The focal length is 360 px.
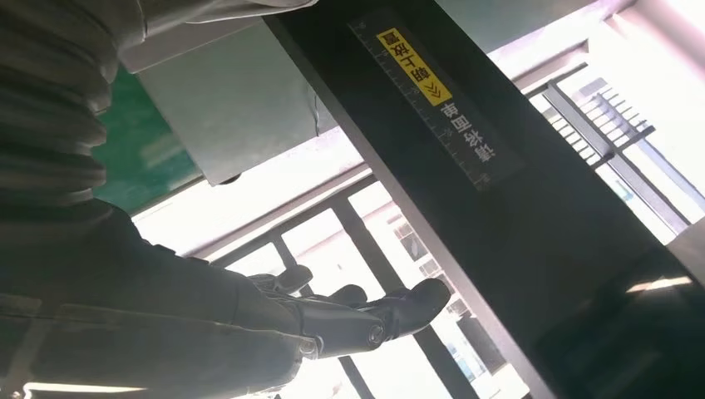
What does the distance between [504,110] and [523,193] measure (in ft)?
0.23

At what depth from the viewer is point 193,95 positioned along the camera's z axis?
43.9 centimetres

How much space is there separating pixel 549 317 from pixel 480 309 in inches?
1.59

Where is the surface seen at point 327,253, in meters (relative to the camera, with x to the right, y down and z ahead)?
(-0.158, 0.332, 2.444)

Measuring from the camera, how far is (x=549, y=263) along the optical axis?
0.23 metres

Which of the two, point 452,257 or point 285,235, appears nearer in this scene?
point 452,257

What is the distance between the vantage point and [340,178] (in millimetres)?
2395

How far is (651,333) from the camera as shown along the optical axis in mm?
217

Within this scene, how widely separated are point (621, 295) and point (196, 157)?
52.9 centimetres

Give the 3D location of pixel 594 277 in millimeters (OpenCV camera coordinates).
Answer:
(158, 47, 229)

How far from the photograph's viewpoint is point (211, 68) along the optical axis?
0.42m

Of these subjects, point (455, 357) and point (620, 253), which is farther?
point (455, 357)

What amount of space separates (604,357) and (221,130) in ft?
1.65

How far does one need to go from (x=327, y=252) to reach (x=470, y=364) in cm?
114.8

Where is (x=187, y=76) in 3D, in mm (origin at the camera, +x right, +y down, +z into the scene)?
(-190, -148, 413)

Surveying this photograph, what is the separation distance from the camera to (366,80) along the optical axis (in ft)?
0.94

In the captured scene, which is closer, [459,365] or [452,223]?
[452,223]

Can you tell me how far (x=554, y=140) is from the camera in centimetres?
26.6

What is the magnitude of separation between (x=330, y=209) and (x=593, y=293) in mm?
2316

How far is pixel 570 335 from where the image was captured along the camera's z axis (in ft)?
0.71

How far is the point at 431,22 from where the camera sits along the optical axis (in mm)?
307
